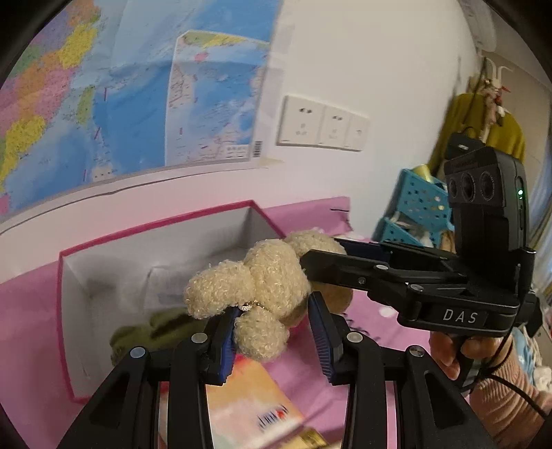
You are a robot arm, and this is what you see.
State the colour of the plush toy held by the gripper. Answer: The plush toy is cream.
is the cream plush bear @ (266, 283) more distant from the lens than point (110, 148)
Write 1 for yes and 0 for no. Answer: 0
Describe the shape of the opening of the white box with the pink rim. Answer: The opening is roughly rectangular.
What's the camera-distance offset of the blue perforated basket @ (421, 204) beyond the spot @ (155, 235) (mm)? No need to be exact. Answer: Around 393 millimeters deeper.
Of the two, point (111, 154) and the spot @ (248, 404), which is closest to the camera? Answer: It looks like the spot @ (248, 404) is nearer.
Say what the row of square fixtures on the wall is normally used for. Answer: Switching lights or supplying power
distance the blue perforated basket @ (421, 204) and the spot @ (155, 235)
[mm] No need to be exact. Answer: It's about 793 millimeters.
